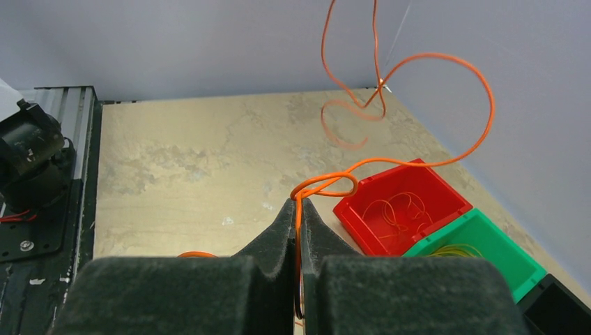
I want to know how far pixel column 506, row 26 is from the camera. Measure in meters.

0.557

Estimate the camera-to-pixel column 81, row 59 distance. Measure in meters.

0.584

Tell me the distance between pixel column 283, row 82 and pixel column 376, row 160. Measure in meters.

0.331

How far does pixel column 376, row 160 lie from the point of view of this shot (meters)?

0.631

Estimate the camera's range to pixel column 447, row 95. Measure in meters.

0.697

